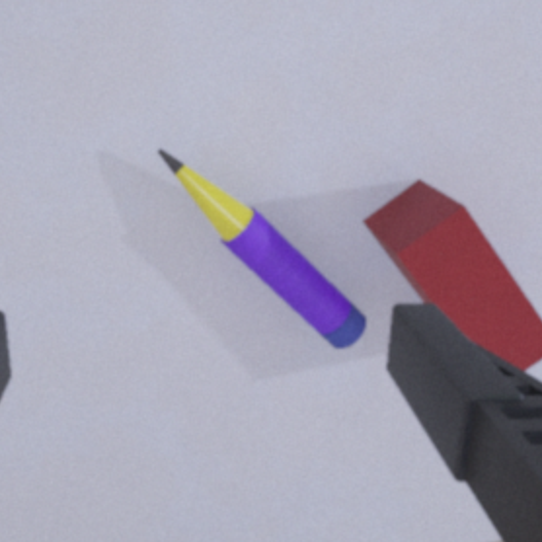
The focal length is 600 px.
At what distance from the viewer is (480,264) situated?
21.9 cm

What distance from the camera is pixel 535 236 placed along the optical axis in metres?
0.262

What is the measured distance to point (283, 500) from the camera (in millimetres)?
294

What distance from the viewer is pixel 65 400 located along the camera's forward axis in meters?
0.254

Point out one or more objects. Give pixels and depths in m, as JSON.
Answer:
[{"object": "marker", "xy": [273, 260], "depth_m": 0.225}, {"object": "block", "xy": [461, 273], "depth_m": 0.219}]

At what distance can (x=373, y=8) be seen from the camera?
0.700 feet

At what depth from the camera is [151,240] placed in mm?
233

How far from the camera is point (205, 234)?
0.774 ft

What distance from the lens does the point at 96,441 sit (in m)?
0.264
